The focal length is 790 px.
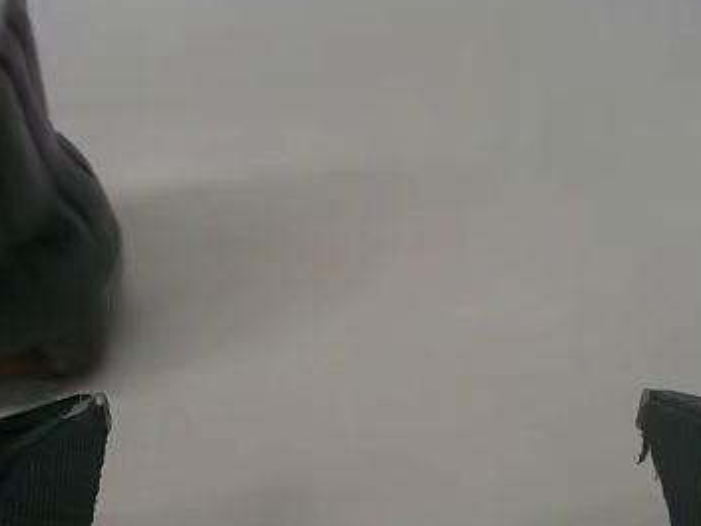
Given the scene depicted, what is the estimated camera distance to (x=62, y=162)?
15.1cm

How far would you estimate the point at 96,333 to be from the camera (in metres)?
0.157

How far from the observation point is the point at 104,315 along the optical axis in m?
0.157

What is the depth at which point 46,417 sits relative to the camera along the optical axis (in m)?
0.083

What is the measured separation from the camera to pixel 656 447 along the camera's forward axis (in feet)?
0.313
